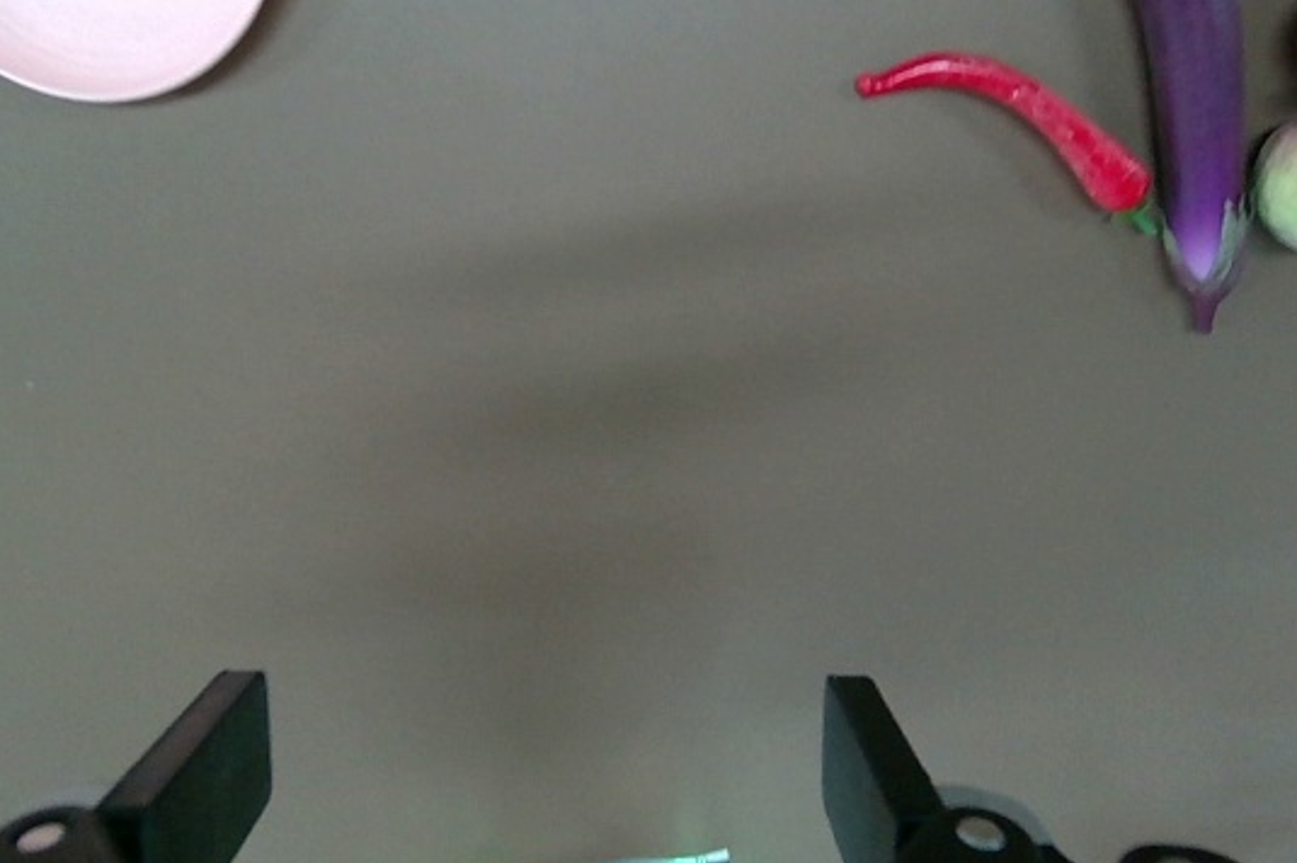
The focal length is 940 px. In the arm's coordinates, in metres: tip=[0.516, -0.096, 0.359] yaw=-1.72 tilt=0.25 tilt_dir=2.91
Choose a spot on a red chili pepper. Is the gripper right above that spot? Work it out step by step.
Red chili pepper: pixel (1116, 178)
Going straight down, the gripper lands at: (601, 228)
Offset right in the picture ≈ 0.263 m
Offset up in the picture ≈ 0.026 m
Picture right, in the arm's axes = (cos(yaw), sin(yaw)) = (cos(-1.72), sin(-1.72)) = (-0.149, -0.989)
Picture up, in the arm's axes = (-sin(yaw), cos(yaw)) = (0.989, -0.149)
Move = offset right × picture right + offset up × picture up = 0.263 × (-0.149, -0.989) + 0.026 × (0.989, -0.149) = (-0.013, -0.264) m
New position = tip + move = (0.516, -0.096) + (-0.013, -0.264) = (0.503, -0.360) m
Length of the move = √((-0.013)² + (-0.264)²) = 0.264 m
Lined up (within 0.02 m)? 0.264 ≥ 0.02, so no
